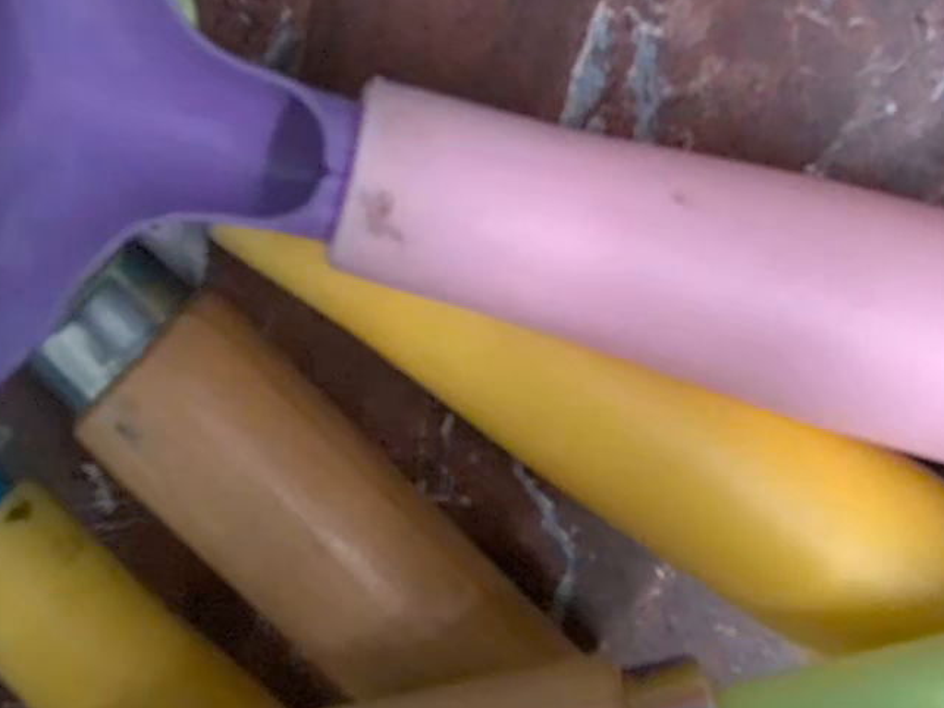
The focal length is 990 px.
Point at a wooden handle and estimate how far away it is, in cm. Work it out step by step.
Position in the image: (228, 445)
Endpoints: (254, 607), (393, 466)
Size in pixels = √((393 - 254)² + (607 - 466)²) = 198 px
Real size ≈ 2.2 cm
Distance = focal length × real size / size in pixels = 990 × 2.2 / 198 = 11.0 cm
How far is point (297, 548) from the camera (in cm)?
11.4
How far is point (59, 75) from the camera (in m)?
0.087
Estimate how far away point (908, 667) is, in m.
0.097
